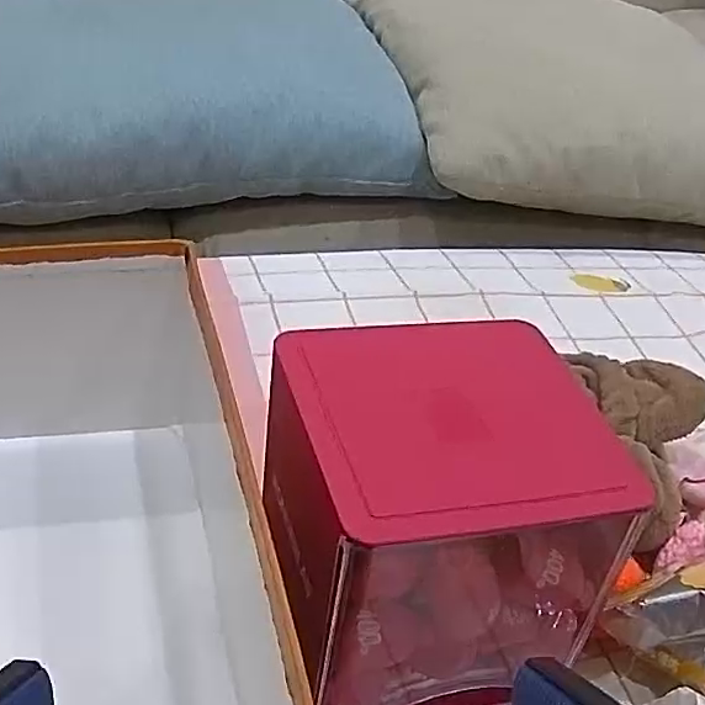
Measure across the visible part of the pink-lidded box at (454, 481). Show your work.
Real size ~ 16.6 cm
Opposite edges: (417, 325), (506, 698)
Size in the image = sqrt((506 - 417)**2 + (698 - 325)**2) = 383 px
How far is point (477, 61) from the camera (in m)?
0.755
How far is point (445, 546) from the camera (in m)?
0.313
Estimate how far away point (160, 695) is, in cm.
38.7
